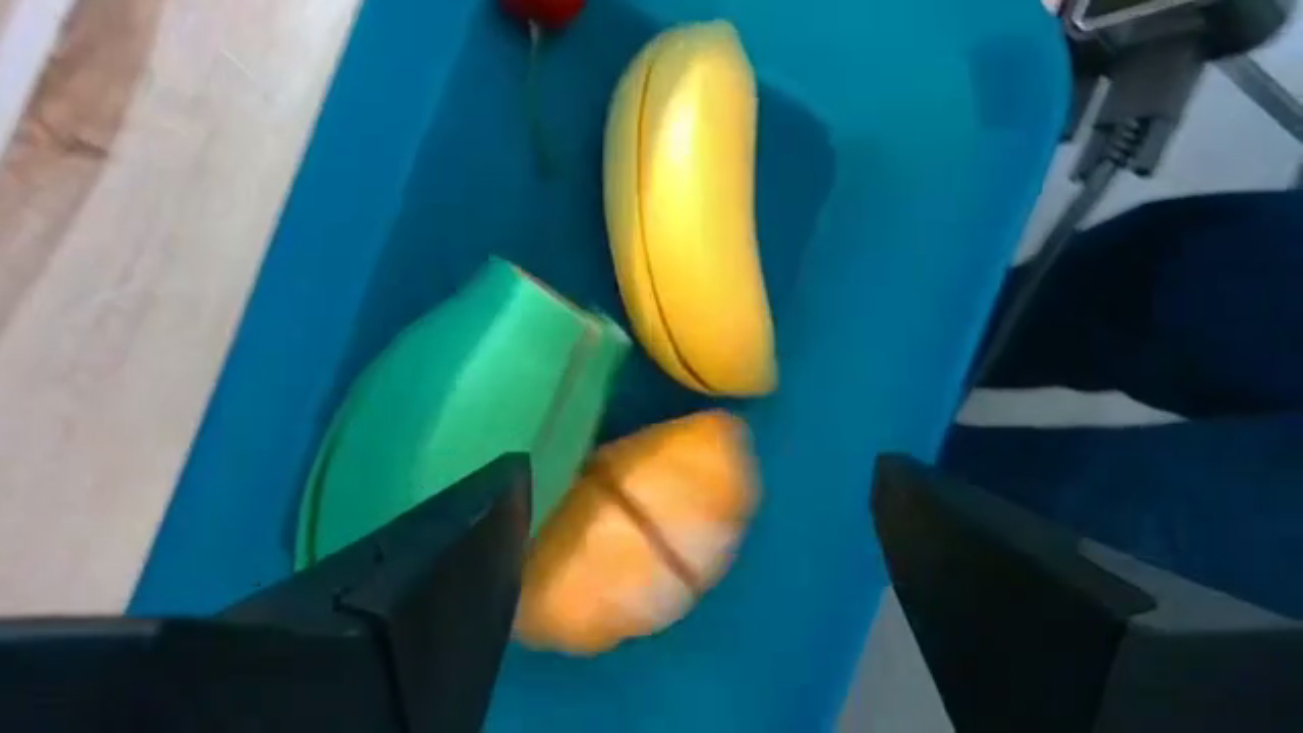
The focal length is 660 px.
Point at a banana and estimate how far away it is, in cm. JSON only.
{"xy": [681, 121], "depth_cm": 14.5}
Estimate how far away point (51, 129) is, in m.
0.136
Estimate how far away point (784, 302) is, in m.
0.193
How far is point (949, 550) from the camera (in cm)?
8.5
